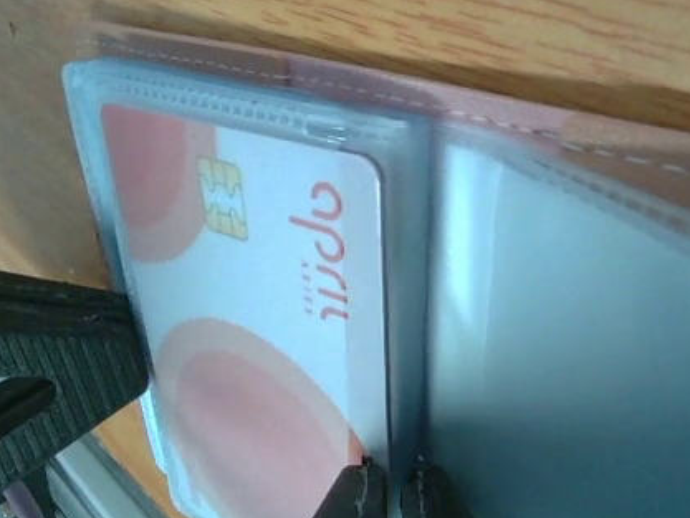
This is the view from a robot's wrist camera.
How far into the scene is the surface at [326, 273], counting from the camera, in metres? 0.082
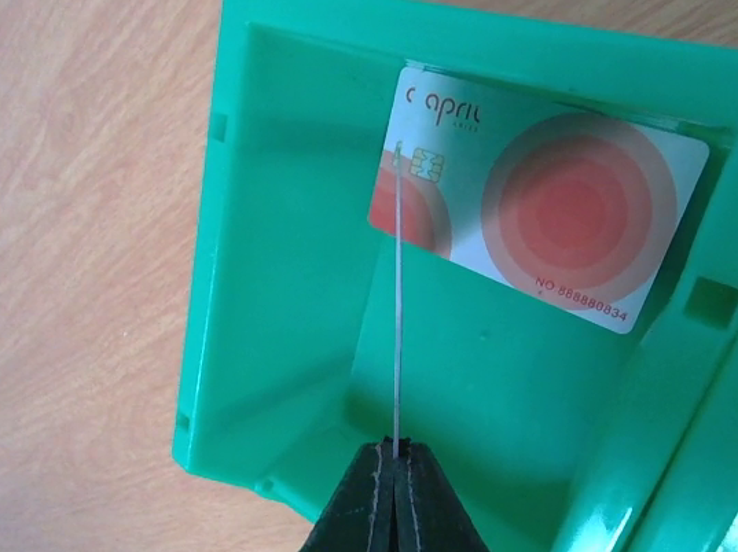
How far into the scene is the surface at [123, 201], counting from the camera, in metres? 0.301
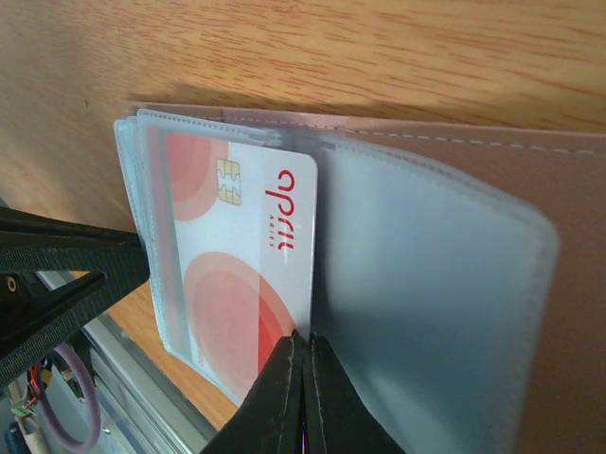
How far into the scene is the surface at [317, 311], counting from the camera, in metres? 0.096
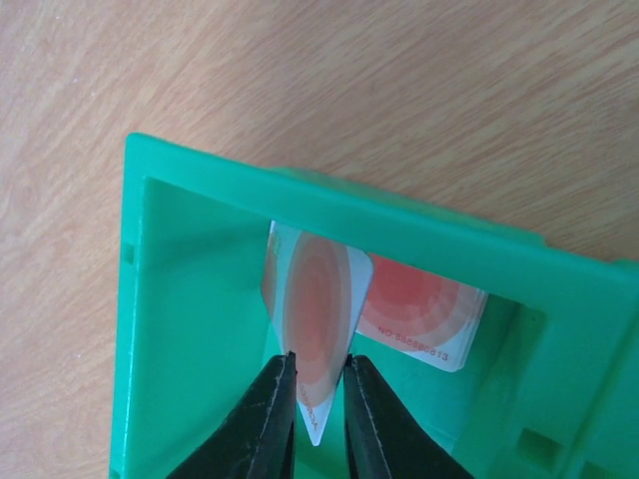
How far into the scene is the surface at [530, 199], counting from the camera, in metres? 0.132
